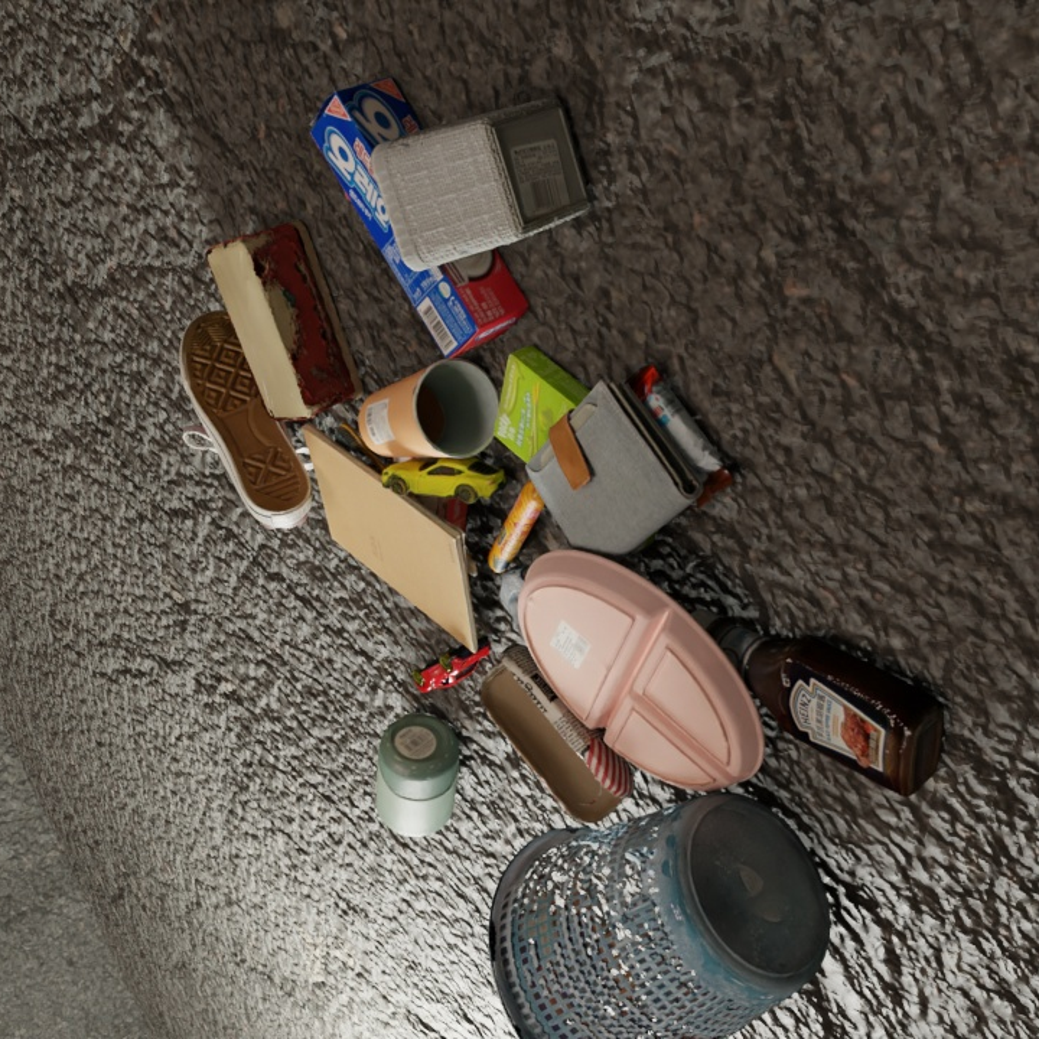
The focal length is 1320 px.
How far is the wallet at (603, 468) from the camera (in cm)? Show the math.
Edge pixels: (561, 418), (655, 533)
Real size ≈ 10.4 cm
Size in pixels = √((655 − 561)² + (533 − 418)²) = 149 px
Distance = focal length × real size / size in pixels = 1320 × 10.4 / 149 = 92.1 cm
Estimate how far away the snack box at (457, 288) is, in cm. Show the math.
Edge pixels: (338, 90), (490, 341)
Real size ≈ 21.9 cm
Size in pixels = √((490 − 338)² + (341 − 90)²) = 293 px
Distance = focal length × real size / size in pixels = 1320 × 21.9 / 293 = 98.7 cm
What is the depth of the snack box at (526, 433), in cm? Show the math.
Edge pixels: (564, 366), (491, 566)
Real size ≈ 15.8 cm
Size in pixels = √((564 − 491)² + (566 − 366)²) = 213 px
Distance = focal length × real size / size in pixels = 1320 × 15.8 / 213 = 97.9 cm
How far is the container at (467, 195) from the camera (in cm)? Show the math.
Edge pixels: (387, 212), (577, 154)
Real size ≈ 13.4 cm
Size in pixels = √((577 − 387)² + (212 − 154)²) = 199 px
Distance = focal length × real size / size in pixels = 1320 × 13.4 / 199 = 88.9 cm
